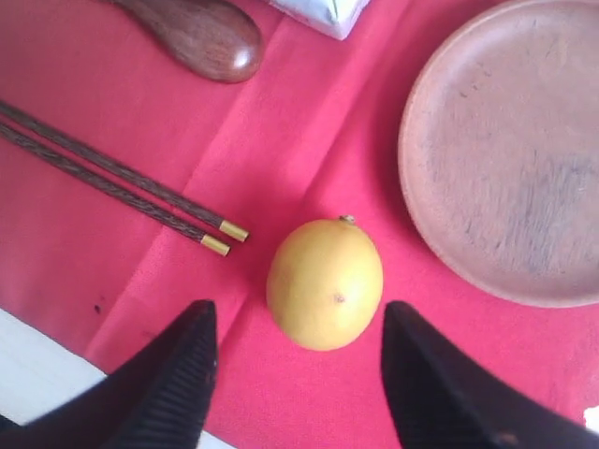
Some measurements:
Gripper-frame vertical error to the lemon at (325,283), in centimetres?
2.5 centimetres down
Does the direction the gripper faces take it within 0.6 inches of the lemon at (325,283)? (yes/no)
no
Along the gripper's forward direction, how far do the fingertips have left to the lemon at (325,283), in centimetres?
around 6.9 centimetres
